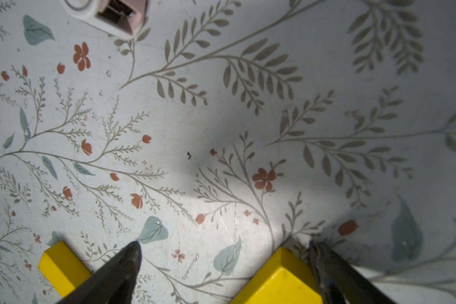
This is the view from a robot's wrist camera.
fingertips to the long yellow plastic brick @ (60, 267) along approach axis: 33 mm.
side shift to align with the long yellow plastic brick @ (60, 267): 153 mm left.
Wrist image vertical direction from the gripper axis for the long yellow plastic brick @ (60, 267): Down.
